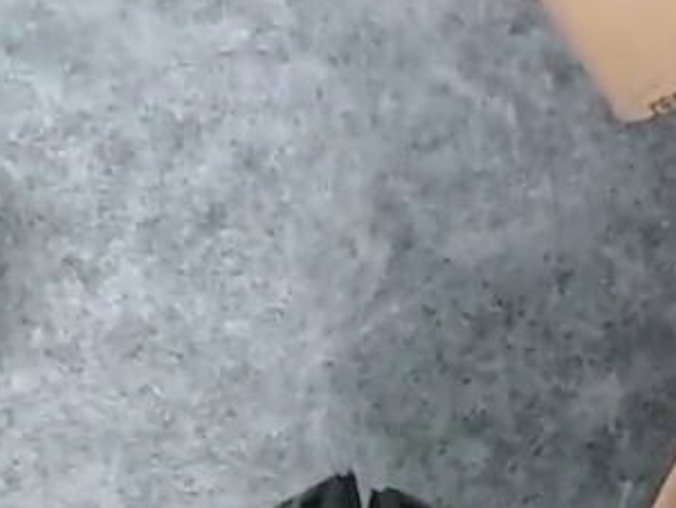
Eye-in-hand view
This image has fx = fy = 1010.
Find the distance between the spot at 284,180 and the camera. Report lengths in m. 0.171 m
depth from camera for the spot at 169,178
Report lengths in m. 0.175 m
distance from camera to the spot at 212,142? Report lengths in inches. 6.9 in
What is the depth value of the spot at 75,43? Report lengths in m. 0.181 m
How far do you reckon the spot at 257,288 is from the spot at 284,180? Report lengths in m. 0.019 m
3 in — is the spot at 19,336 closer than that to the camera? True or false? False
